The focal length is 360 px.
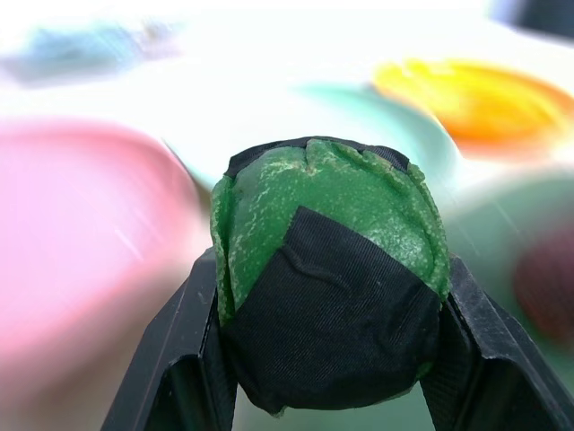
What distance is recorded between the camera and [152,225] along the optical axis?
0.603 ft

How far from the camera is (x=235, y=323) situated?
64 mm

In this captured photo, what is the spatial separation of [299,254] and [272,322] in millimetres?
13

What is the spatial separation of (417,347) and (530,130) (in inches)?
12.82

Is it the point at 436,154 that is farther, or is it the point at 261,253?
the point at 436,154

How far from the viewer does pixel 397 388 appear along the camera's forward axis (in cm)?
6.3

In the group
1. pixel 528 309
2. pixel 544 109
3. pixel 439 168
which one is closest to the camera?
pixel 528 309

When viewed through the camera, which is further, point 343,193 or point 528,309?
point 528,309

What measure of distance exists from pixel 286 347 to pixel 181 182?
16.4cm

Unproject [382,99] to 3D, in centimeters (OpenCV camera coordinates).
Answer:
(8.2, -10.1, 30.1)

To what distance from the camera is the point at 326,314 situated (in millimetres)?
61

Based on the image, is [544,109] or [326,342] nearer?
[326,342]

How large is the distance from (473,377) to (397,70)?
0.408m

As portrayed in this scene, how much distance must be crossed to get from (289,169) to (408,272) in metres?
0.030

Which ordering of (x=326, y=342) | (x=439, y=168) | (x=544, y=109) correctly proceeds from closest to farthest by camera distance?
(x=326, y=342)
(x=439, y=168)
(x=544, y=109)

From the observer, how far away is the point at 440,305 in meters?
0.067

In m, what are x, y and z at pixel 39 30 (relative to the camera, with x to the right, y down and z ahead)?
(-0.312, -0.235, 0.439)

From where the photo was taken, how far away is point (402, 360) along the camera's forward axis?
61mm

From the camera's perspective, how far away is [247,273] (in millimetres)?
65

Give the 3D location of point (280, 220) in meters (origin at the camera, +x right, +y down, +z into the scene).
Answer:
(-0.001, 0.001, 0.065)

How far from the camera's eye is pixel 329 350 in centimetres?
6.1

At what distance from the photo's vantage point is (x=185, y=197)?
0.199 metres
